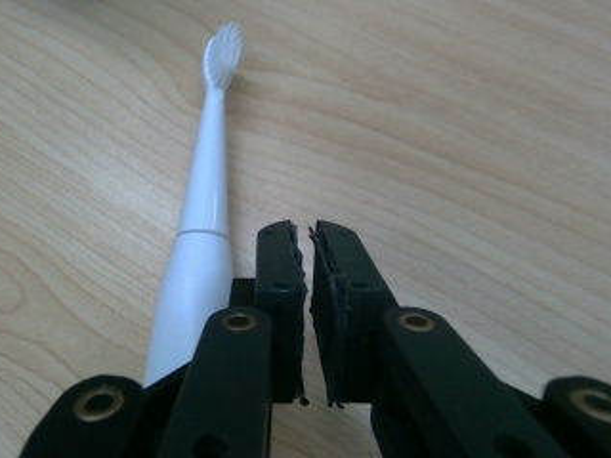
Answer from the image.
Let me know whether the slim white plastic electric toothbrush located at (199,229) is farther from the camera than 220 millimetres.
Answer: Nope.
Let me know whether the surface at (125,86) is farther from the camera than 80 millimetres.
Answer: Yep.
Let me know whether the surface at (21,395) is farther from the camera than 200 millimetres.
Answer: Nope.
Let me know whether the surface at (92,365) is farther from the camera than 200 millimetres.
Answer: Nope.
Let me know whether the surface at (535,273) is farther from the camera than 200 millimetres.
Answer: Nope.
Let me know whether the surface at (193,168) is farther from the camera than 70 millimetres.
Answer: Yep.
